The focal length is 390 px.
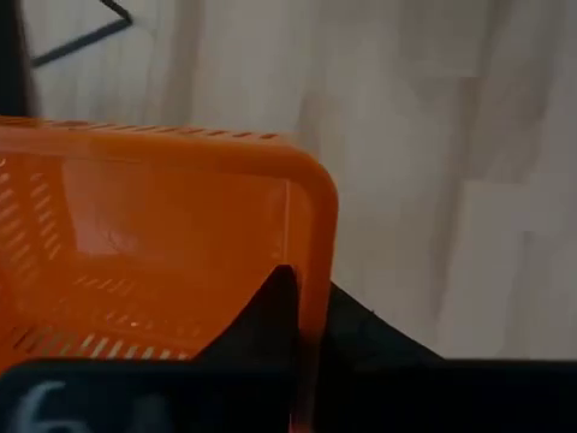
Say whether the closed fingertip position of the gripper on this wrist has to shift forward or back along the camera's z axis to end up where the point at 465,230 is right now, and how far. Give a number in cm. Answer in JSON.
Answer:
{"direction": "forward", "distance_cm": 21.7}

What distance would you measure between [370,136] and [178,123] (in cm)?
18.6

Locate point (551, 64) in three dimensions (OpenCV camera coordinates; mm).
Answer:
(199, -116, 308)

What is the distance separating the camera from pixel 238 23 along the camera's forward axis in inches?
14.34

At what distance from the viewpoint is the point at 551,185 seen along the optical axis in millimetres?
311

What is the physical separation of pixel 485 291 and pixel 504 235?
0.158 ft

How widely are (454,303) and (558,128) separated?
0.515 feet

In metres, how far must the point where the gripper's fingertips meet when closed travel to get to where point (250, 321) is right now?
0.040

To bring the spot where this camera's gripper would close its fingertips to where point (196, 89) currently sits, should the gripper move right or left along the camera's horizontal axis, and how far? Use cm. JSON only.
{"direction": "left", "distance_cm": 9.3}

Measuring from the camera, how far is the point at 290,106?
0.356m

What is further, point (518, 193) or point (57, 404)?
point (518, 193)

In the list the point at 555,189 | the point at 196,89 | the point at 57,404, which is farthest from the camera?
the point at 196,89

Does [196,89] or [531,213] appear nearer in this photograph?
[531,213]

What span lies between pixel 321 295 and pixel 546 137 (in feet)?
1.028

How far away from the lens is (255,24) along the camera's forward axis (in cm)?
36.1

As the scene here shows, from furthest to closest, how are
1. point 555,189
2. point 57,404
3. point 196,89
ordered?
1. point 196,89
2. point 555,189
3. point 57,404

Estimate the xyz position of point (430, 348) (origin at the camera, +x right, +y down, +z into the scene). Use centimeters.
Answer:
(12.0, 11.2, 33.6)

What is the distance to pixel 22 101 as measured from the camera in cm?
23.9

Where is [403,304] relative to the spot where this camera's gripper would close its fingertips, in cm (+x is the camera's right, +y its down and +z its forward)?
(9.5, 5.6, 23.0)

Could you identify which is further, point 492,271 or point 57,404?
point 492,271

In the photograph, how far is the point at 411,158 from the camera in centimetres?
33.4

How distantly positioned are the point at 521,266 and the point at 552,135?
0.104 metres

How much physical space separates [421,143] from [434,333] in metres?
0.160

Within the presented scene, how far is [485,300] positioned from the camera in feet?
1.066

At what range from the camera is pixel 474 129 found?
0.322 m

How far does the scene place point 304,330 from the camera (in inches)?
3.01

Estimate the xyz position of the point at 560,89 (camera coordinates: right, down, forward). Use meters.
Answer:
(0.206, -0.096, 0.307)
